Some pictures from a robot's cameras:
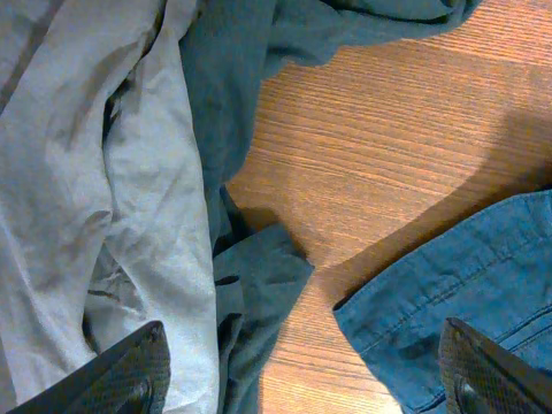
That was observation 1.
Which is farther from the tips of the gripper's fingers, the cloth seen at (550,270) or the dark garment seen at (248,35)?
The cloth
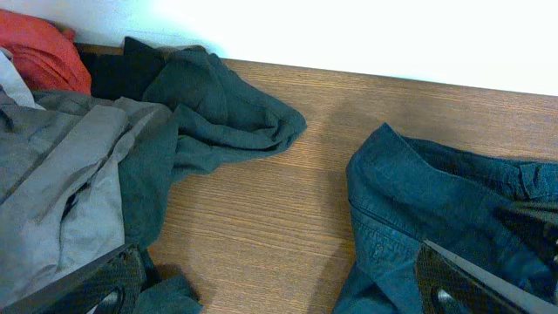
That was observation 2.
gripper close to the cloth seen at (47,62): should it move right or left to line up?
Left
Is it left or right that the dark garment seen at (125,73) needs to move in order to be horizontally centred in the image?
Right
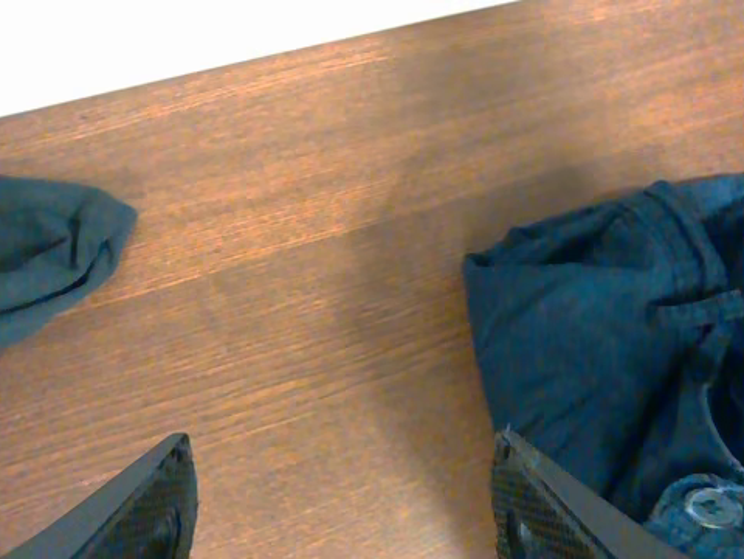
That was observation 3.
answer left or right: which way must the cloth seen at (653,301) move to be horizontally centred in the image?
Left
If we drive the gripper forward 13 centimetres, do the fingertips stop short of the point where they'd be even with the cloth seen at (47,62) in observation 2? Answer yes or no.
Yes
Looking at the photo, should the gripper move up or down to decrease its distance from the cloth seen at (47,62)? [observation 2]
Up
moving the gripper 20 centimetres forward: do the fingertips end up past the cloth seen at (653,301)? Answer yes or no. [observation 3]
Yes
